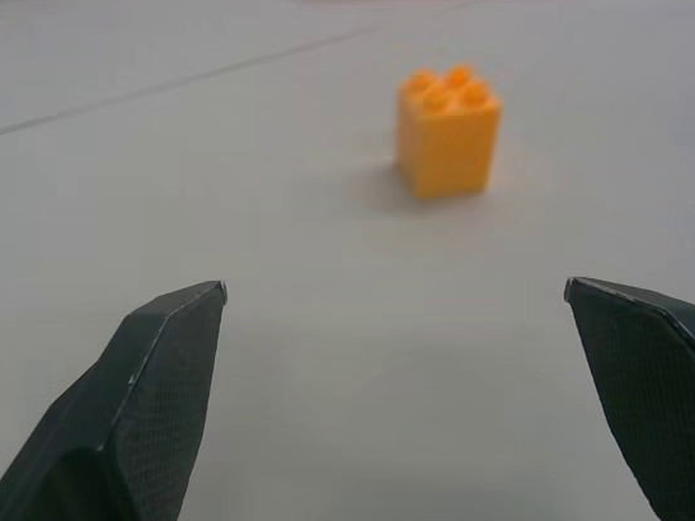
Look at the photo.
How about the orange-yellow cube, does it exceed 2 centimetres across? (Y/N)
Y
